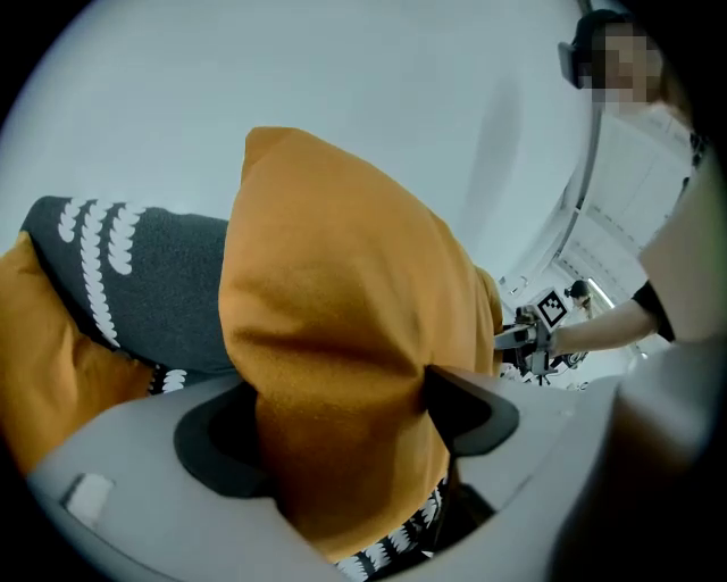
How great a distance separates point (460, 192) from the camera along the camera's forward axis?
439 millimetres

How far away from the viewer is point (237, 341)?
0.220ft

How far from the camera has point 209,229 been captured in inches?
8.06

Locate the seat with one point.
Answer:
(148, 283)

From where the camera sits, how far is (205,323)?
0.603ft

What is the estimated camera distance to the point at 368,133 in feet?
0.85

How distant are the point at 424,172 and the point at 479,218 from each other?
36.4 centimetres

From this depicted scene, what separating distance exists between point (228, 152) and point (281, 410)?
0.37 m

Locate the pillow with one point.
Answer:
(342,283)

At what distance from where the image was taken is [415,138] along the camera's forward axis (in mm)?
289

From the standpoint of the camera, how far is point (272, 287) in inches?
2.72

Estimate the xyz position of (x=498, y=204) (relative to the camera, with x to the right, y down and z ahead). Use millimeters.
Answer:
(544, -348, 533)

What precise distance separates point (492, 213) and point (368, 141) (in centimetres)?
59.4

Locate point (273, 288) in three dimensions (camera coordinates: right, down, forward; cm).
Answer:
(-3.8, -0.1, 6.9)

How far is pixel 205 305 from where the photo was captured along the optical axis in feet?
0.62
